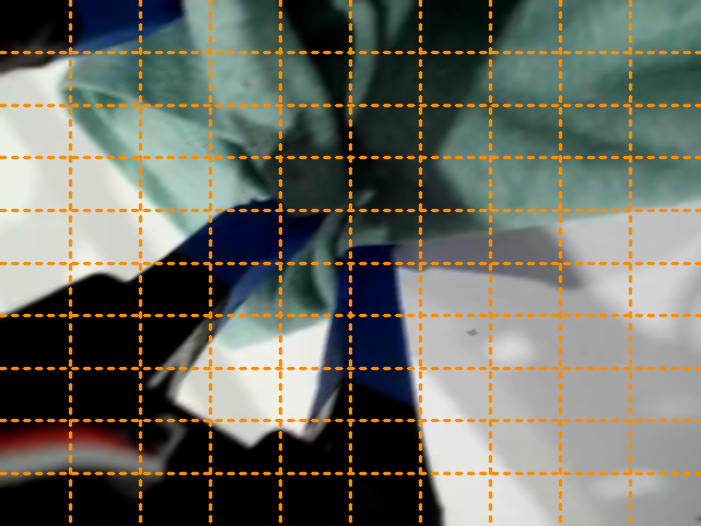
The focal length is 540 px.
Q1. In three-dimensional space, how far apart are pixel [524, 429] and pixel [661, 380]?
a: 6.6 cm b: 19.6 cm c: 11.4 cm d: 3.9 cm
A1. d

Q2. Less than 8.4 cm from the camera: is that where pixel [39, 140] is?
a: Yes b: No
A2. b

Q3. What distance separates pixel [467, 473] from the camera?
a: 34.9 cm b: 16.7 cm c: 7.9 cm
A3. b

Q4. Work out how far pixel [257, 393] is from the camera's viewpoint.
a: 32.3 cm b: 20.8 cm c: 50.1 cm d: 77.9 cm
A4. b

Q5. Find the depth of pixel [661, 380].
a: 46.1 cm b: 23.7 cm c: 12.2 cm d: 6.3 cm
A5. c

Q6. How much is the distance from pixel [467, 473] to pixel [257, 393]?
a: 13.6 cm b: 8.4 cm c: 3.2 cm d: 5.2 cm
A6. b

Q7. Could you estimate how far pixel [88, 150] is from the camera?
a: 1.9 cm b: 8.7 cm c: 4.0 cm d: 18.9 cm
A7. d

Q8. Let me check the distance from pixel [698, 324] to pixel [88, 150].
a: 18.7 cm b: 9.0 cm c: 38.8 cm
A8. a

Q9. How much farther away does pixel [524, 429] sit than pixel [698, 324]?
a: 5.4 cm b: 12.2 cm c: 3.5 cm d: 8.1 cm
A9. c

